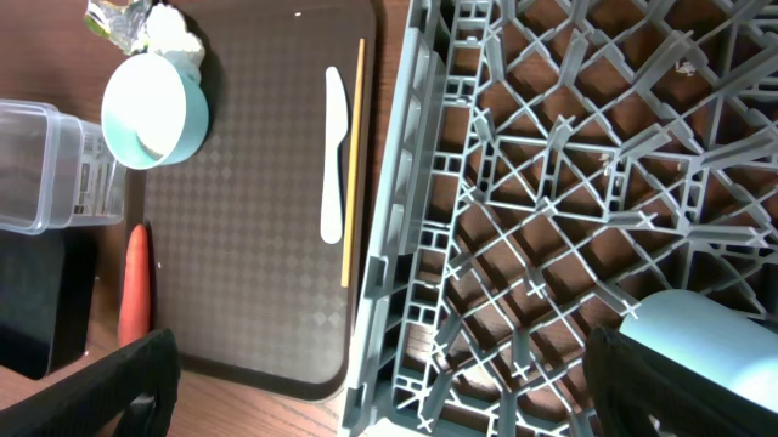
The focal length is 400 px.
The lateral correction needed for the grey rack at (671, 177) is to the right.
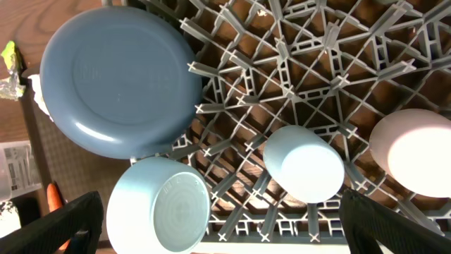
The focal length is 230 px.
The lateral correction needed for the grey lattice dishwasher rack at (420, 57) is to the right.
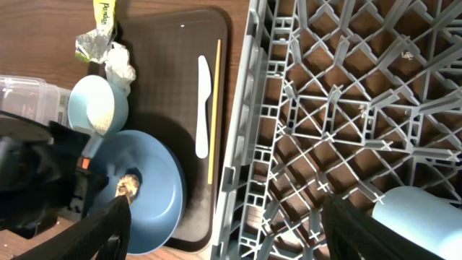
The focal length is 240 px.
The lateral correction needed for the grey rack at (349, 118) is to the right.
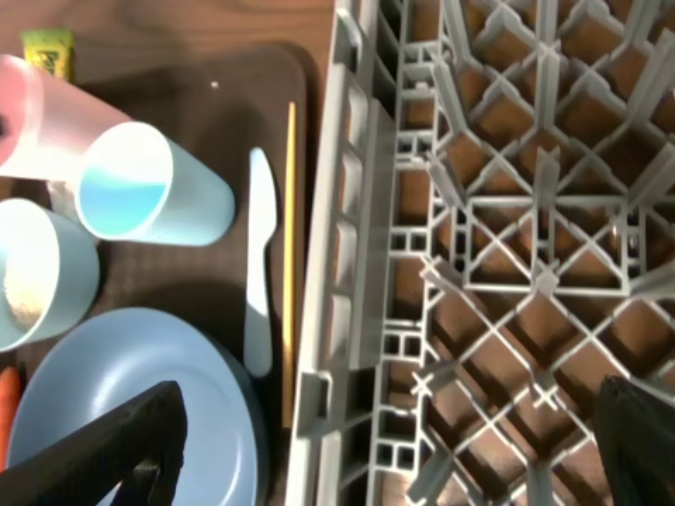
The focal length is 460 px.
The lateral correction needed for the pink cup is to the left.
